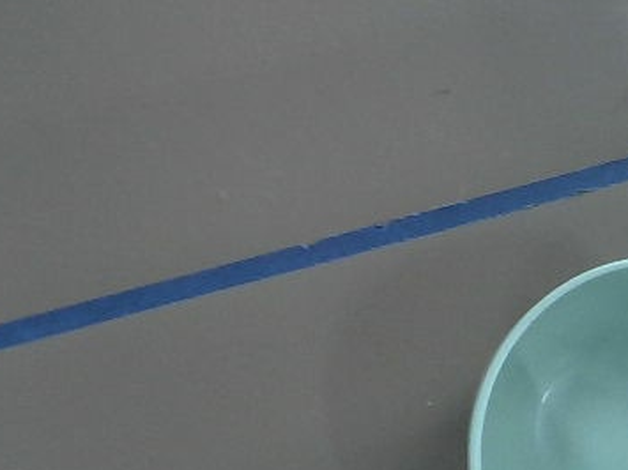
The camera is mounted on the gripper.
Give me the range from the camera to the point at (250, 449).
32.5cm

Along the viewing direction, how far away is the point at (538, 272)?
33.8cm

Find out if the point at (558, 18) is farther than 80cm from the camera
no

